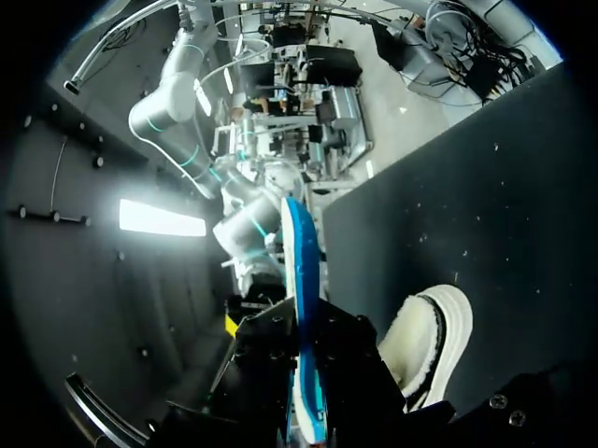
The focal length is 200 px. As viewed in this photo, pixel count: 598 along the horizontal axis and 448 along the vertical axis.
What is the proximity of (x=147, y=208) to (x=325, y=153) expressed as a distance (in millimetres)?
2815

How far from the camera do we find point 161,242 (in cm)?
295.1

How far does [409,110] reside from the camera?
40.18 inches

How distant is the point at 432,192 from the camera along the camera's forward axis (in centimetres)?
18.4

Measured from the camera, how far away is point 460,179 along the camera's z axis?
139 millimetres

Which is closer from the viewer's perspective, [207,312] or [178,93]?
[178,93]

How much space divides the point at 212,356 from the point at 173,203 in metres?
3.492

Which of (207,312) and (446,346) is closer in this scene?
(446,346)

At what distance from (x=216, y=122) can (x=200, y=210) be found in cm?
279.3

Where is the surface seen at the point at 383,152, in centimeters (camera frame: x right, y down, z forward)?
(63.9, -66.7, 149.3)

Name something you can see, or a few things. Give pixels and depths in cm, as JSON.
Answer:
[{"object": "insole", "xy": [301, 281], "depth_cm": 9.6}, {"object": "shoe", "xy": [434, 341], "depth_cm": 12.4}]

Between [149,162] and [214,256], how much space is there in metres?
3.787

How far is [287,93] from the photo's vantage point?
195.0 centimetres

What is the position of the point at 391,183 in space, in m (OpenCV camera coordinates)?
(0.123, -0.071, 0.269)

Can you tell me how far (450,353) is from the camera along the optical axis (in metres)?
0.123

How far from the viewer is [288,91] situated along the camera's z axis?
1.849m

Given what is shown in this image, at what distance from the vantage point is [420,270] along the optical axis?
218mm

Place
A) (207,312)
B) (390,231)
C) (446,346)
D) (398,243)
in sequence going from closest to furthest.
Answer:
(446,346), (398,243), (390,231), (207,312)
